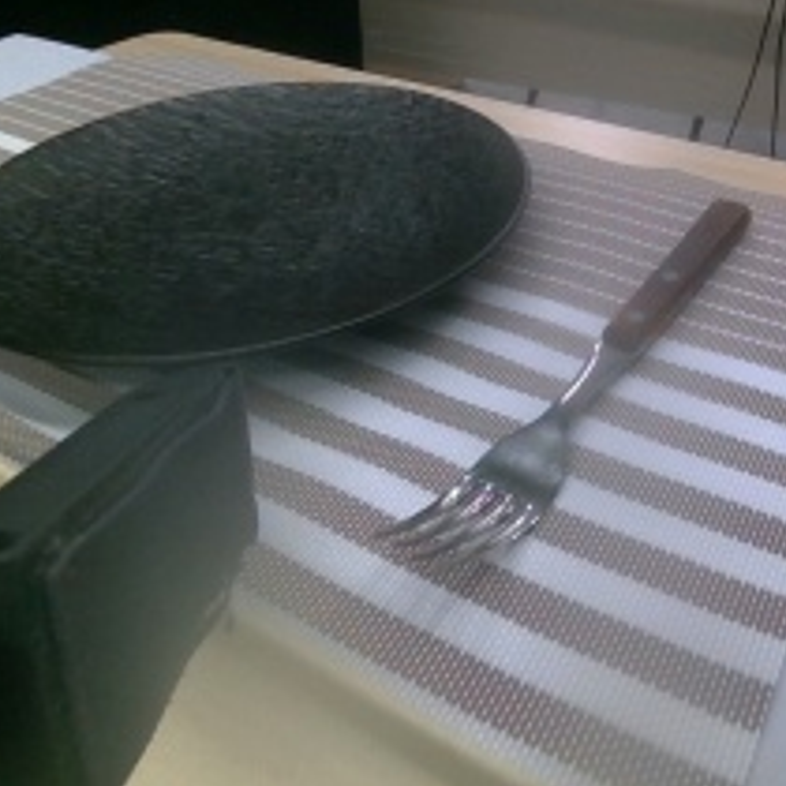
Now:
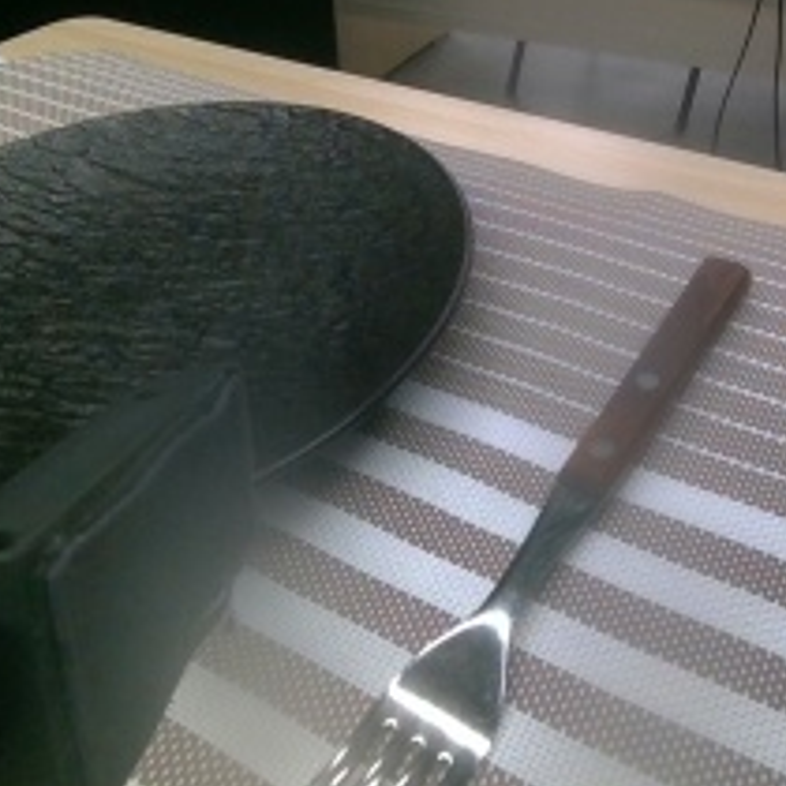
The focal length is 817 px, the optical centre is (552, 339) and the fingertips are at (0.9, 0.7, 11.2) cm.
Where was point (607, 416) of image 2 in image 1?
[639, 296]
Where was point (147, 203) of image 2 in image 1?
[254, 156]
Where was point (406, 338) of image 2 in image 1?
[478, 240]
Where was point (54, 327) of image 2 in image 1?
[190, 236]
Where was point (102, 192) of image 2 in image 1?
[218, 147]
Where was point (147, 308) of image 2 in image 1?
[265, 225]
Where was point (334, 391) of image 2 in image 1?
[424, 273]
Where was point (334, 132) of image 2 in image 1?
[409, 106]
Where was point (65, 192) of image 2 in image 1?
[188, 146]
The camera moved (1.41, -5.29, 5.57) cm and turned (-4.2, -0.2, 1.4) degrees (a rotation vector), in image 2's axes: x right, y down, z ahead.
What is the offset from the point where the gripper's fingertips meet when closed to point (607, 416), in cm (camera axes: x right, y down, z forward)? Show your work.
Same point in image 1: (639, 296)
Lens distortion: small
Without the rotation = (639, 296) rotated by (4.2, 0.2, -1.4) degrees = (641, 233)
Parallax in y = 233 - 416 = -183 px
Pixels from centre = 233 - 339 = -106 px
Depth = (focal length * move down - pixels from centre * move ahead) / parallax = (817 * (-5.29) - (-106) * 5.57) / (-183) = (-4321.93 - (-590.42)) / (-183) = -3731.51 / (-183) = 20.4 cm
Right of the camera = (x - centre x) * depth / focal length = (607 - 552) * 20.4 / 817 = 1.4 cm
Down from the camera = (y - centre y) * depth / focal length = (416 - 339) * 20.4 / 817 = 1.9 cm
Offset = (right, down, depth) - fingertips = (1.4, 1.9, 20.4) - (0.9, 0.7, 11.2) = (0.5, 1.2, 9.2) cm
If I closed now, would that point be between the fingertips? no
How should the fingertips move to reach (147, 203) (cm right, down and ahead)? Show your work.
Same point in image 1: (254, 156)
Lens distortion: small
Without the rotation = (254, 156) rotated by (4.2, 0.2, -1.4) degrees = (246, 100)
Parallax in y = 100 - 203 = -103 px
Pixels from centre = 100 - 339 = -239 px
Depth = (focal length * move down - pixels from centre * move ahead) / parallax = (817 * (-5.29) - (-239) * 5.57) / (-103) = (-4321.93 - (-1331.23)) / (-103) = -2990.7 / (-103) = 29.0 cm
Right of the camera = (x - centre x) * depth / focal length = (147 - 552) * 29.0 / 817 = -14.4 cm
Down from the camera = (y - centre y) * depth / focal length = (203 - 339) * 29.0 / 817 = -4.8 cm
Offset = (right, down, depth) - fingertips = (-14.4, -4.8, 29.0) - (0.9, 0.7, 11.2) = (-15.3, -5.5, 17.8) cm
If I closed now, would that point be between the fingertips? no
